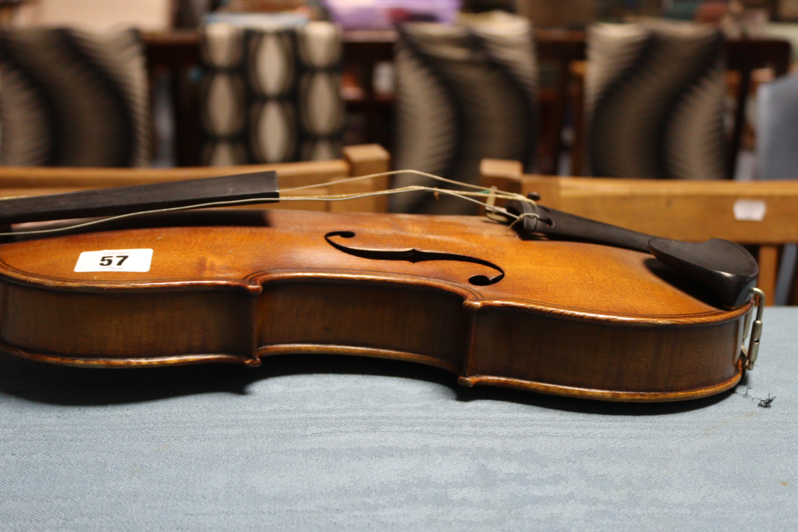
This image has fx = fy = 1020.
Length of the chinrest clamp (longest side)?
3.7 cm.
